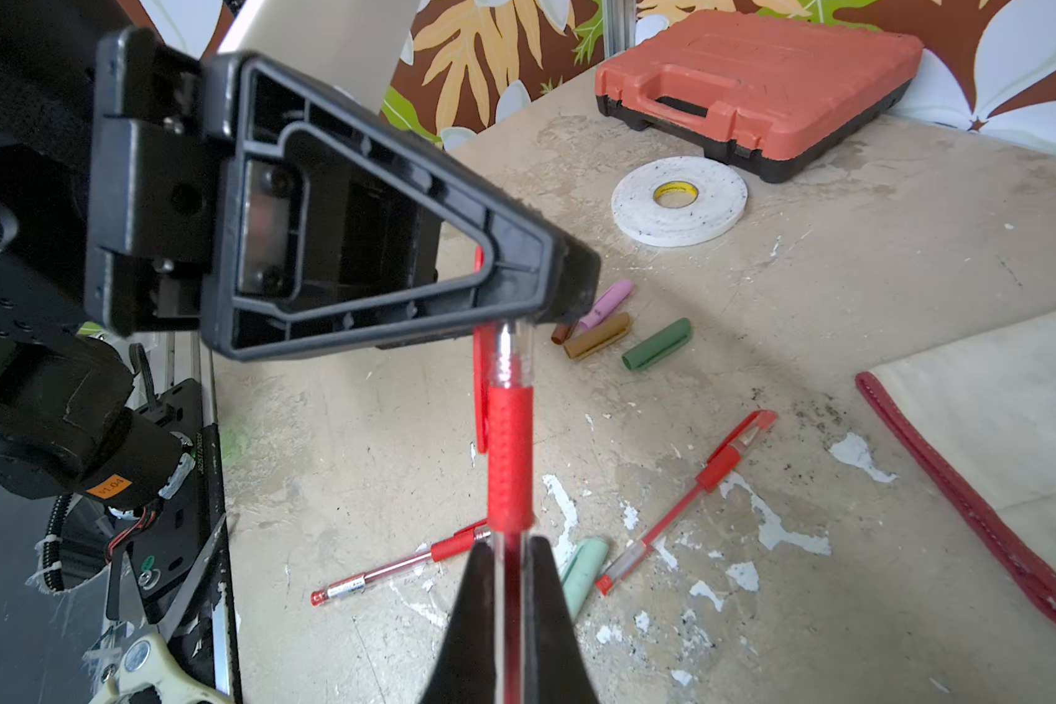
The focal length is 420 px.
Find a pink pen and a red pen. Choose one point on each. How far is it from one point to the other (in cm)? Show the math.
Pink pen: pixel (622, 288), depth: about 35.3 cm
Red pen: pixel (726, 456), depth: about 25.4 cm
Difference in the image plane: about 10.9 cm
Depth difference = 35.3 - 25.4 = 9.9 cm
Straight-line distance = sqrt(difference in the image plane^2 + depth difference^2) = sqrt(10.9^2 + 9.9^2) = 14.7 cm
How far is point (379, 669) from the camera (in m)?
0.241
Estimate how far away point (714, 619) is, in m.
0.216
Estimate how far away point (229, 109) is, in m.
0.093
